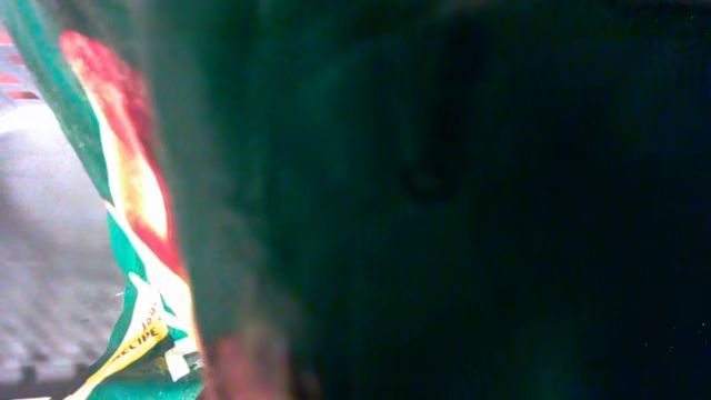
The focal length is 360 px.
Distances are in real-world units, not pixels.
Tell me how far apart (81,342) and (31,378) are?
0.039 m

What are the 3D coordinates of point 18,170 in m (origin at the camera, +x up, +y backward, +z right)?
(0.023, -0.299, -0.280)

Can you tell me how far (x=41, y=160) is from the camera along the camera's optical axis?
0.997 feet

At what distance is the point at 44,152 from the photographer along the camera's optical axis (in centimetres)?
30.5

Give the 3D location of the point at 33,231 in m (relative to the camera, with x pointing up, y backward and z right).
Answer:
(-0.028, -0.293, -0.262)

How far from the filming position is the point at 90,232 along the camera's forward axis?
0.301 metres

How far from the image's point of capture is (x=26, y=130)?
11.98 inches

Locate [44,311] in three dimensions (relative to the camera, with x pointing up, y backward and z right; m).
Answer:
(-0.090, -0.284, -0.245)

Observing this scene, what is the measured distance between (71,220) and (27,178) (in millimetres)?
51

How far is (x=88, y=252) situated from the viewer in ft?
0.976

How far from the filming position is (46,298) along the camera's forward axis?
0.939 feet

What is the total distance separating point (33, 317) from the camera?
28.2 centimetres

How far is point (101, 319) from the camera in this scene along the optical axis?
289 mm

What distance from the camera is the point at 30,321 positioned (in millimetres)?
281
